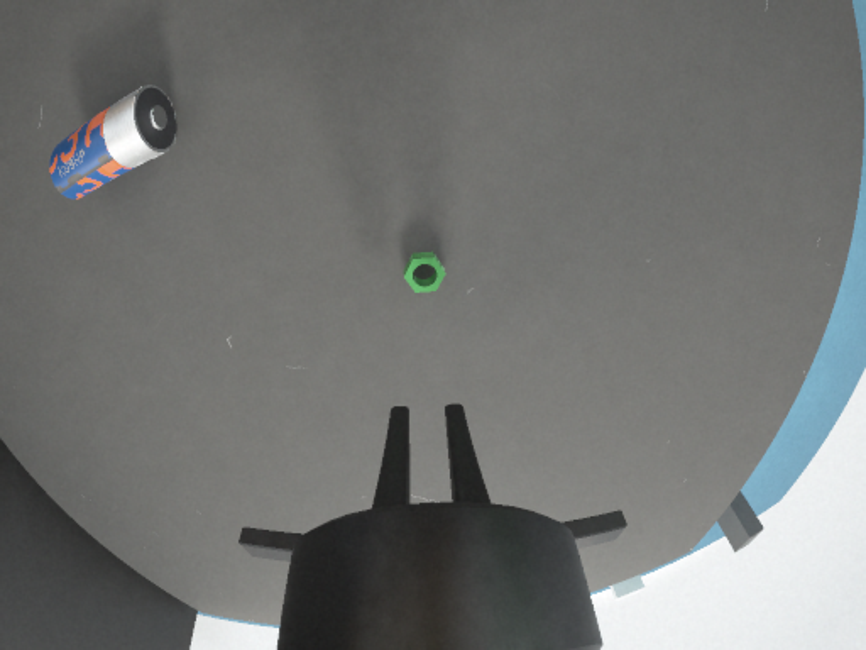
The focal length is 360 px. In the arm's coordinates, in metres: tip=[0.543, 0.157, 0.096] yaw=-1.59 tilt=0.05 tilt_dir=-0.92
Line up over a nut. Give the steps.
Nut: at (428, 281)
Spot straight below the gripper: (422, 363)
Gap right in the picture: about 0.004 m
Gap up in the picture: about 0.039 m
Picture right, in the arm's axes = (cos(yaw), sin(yaw)) = (cos(-1.59), sin(-1.59)) = (-0.019, -1.000)
Picture up, in the arm's axes = (-sin(yaw), cos(yaw)) = (1.000, -0.019)
Move = gap right * picture right + gap up * picture up = 0.004 * (-0.019, -1.000) + 0.039 * (1.000, -0.019) = (0.039, -0.005) m
Target = tip + move = (0.543, 0.157) + (0.039, -0.005) = (0.582, 0.152) m
Distance to move = sqrt(0.039^2 + (-0.005)^2) = 0.039 m
Lined up already (within 0.02 m)? 0.039 >= 0.02, so no
